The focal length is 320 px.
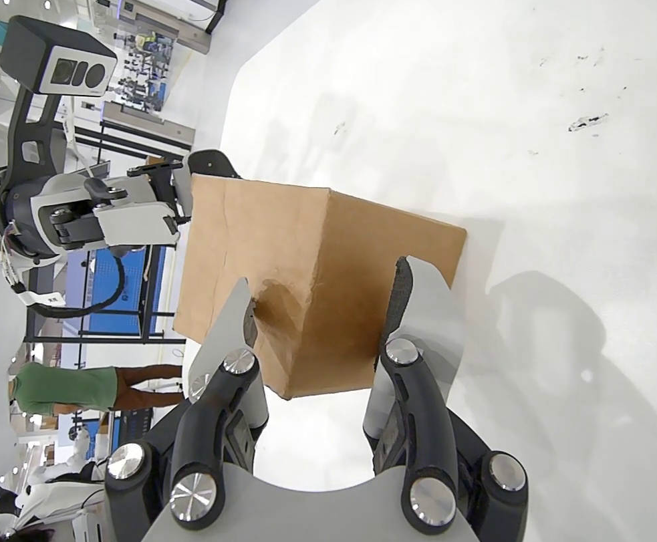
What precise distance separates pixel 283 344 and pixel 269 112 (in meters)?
0.38

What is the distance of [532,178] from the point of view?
133 mm

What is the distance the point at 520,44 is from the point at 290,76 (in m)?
0.28

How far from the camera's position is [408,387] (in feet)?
0.24

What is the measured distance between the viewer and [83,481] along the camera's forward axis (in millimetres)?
744

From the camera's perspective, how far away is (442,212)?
17.1cm

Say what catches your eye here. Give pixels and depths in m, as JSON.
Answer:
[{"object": "carton", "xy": [320, 257], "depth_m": 0.109}]

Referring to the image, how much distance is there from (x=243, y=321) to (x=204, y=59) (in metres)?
4.52

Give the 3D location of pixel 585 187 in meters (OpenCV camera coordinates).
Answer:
(0.094, -0.031, 0.116)

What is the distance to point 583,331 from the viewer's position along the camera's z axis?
0.11 m

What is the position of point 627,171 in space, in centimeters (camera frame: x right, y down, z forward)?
(10.2, -3.4, 10.6)

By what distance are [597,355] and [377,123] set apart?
18.7 centimetres

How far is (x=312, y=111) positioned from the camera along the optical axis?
0.31 meters

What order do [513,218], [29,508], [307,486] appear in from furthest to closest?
[29,508] → [307,486] → [513,218]

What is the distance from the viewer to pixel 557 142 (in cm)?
12.6

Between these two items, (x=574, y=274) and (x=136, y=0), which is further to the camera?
(x=136, y=0)

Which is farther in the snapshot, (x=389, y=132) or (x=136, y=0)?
(x=136, y=0)

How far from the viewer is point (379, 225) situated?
0.387 ft
